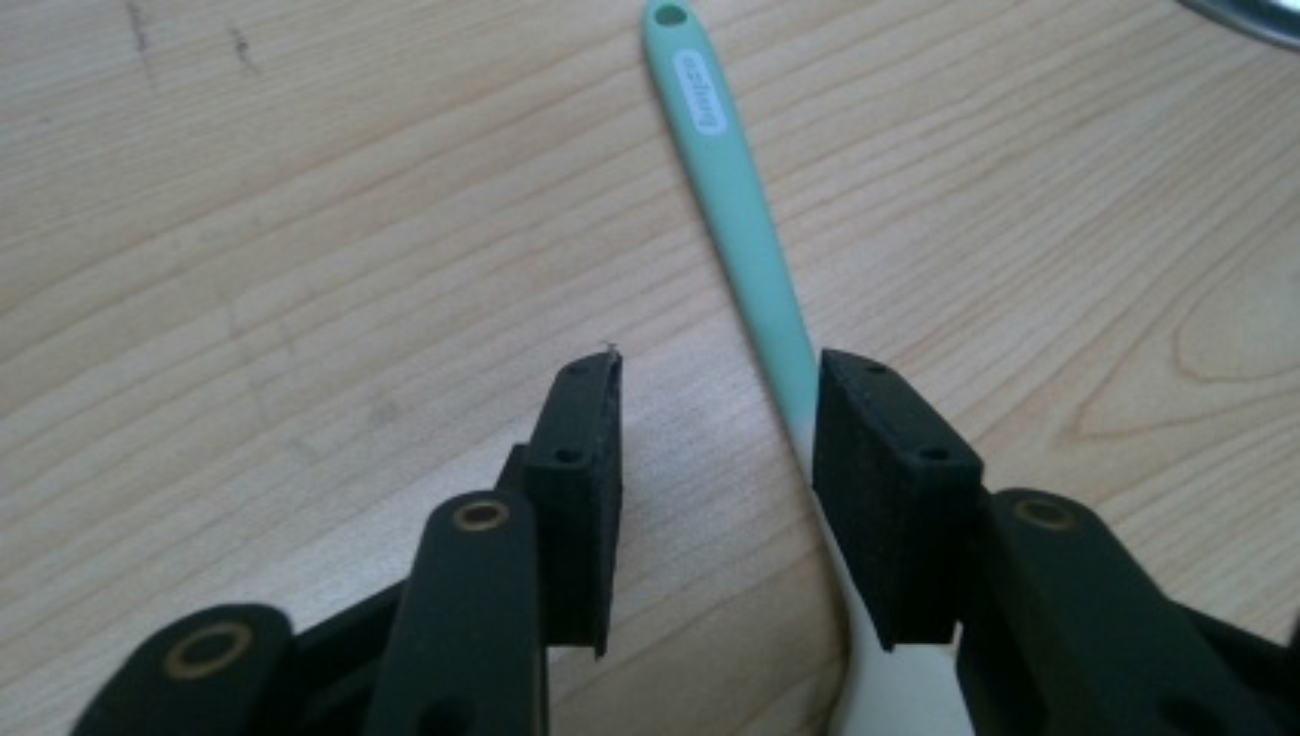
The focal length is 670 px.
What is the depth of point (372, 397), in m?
0.130
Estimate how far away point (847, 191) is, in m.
0.148
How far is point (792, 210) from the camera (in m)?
0.146
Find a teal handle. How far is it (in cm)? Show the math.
Position in the image: (700, 115)
Edges: (714, 242), (769, 223)
Size in the image = sqrt((769 - 714)**2 + (242 - 223)**2) = 58 px
Actual size ~ 1.2 cm
Distance from the camera = focal length * actual size / size in the image = 670 * 1.2 / 58 = 13.9 cm
